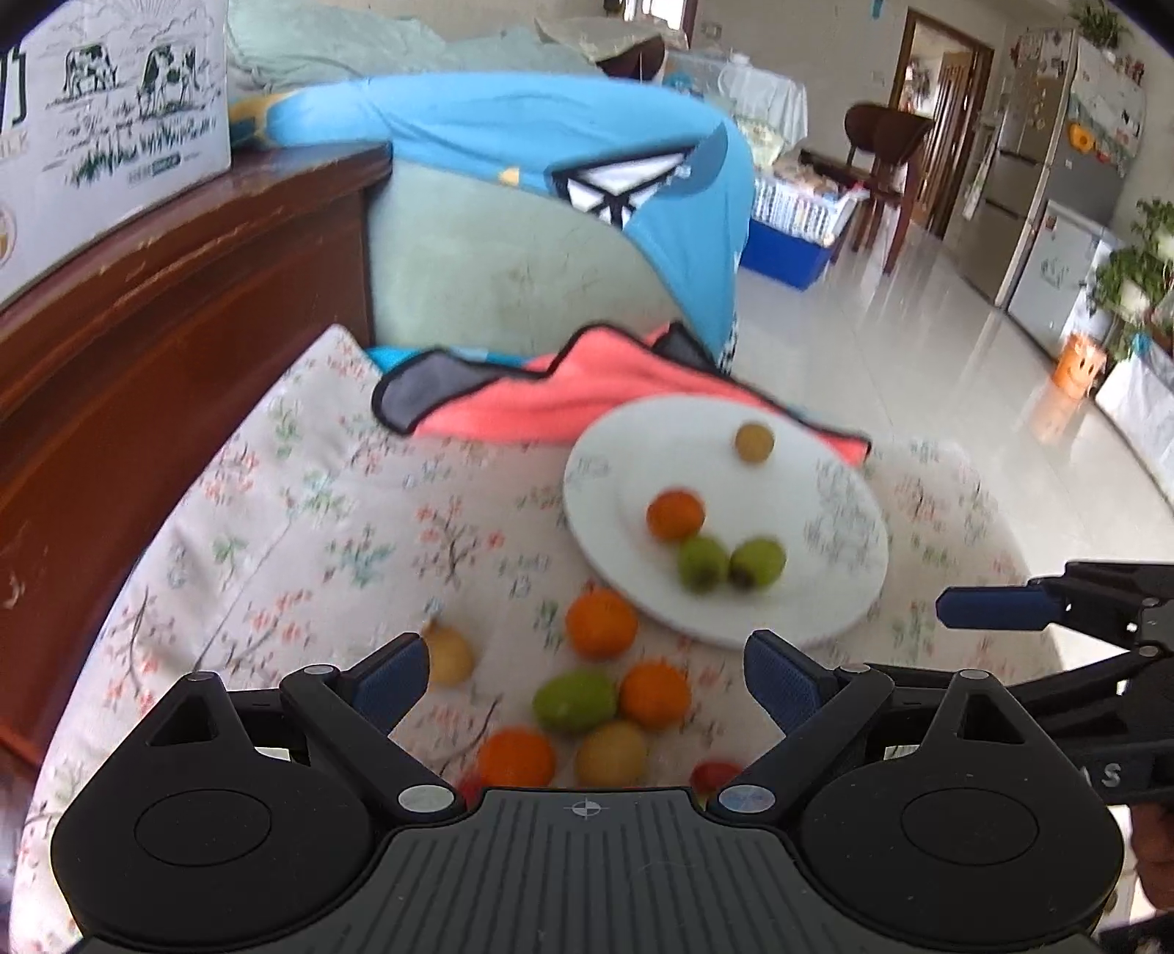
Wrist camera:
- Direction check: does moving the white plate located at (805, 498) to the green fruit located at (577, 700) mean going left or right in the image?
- left
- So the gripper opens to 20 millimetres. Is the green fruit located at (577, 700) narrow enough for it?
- no
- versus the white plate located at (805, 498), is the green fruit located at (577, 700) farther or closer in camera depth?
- closer
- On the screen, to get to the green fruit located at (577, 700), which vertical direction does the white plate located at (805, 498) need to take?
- down
